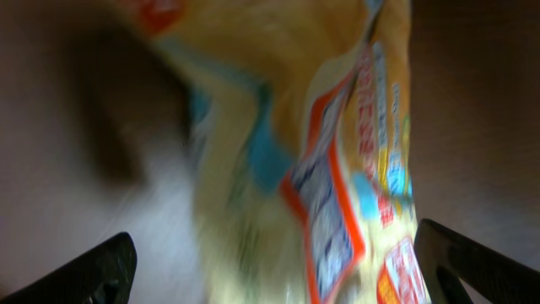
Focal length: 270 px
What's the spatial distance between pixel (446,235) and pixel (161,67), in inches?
About 4.5 in.
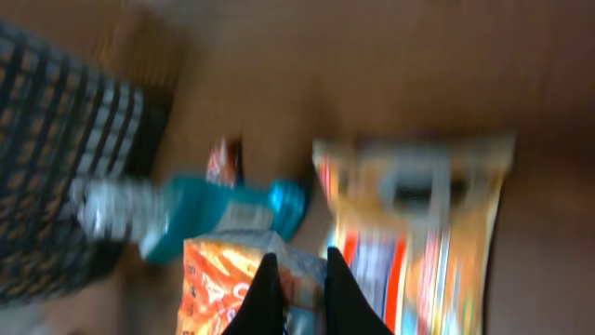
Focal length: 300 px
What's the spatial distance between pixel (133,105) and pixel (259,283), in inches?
About 18.1 in.
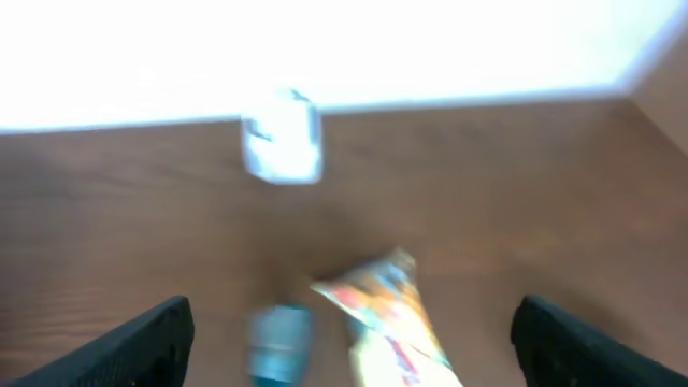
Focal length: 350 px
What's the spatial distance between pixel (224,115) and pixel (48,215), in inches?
About 11.1 in.
